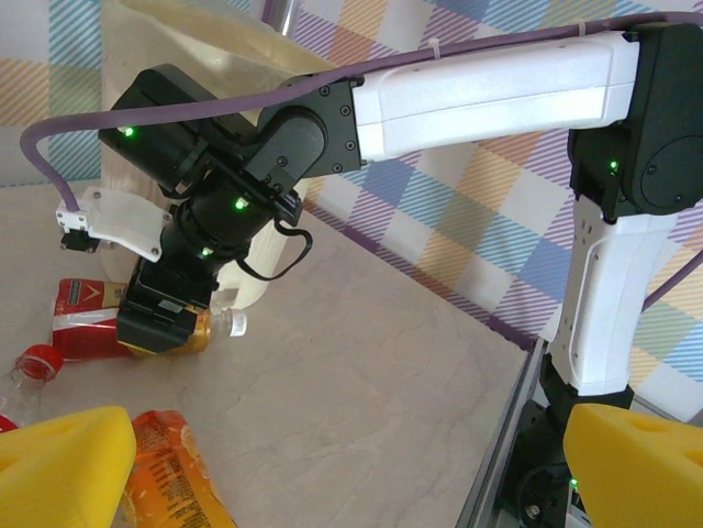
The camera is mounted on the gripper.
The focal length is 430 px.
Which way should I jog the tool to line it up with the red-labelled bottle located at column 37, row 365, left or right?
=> Easy: left.
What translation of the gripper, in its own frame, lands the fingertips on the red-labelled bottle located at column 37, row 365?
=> You'd move 25.4 centimetres to the left, 15.6 centimetres down and 21.3 centimetres forward.
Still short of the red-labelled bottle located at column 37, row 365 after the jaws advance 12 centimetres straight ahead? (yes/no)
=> yes
